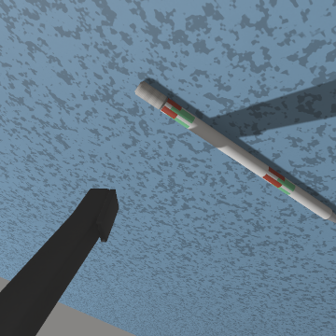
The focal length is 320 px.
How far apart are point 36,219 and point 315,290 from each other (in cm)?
29.0

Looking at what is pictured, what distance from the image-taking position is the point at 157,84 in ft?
0.50

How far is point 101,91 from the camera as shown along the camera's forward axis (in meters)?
0.17

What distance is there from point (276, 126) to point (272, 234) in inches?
4.20

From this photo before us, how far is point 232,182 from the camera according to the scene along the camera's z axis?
0.19 m

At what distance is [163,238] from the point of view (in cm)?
29.5

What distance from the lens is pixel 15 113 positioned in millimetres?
214

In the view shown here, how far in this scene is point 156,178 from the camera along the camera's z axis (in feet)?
0.71

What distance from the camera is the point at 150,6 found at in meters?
0.12

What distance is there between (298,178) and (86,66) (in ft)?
0.39

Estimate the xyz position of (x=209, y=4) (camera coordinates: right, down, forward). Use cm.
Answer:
(1.5, -5.7, 11.2)

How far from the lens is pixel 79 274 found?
0.51 meters

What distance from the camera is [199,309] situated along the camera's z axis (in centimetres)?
45.9

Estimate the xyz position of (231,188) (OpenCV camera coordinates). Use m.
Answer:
(0.040, 0.013, 0.196)

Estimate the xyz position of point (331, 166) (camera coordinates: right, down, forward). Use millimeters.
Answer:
(81, -1, 150)

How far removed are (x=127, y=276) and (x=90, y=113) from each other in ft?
1.00
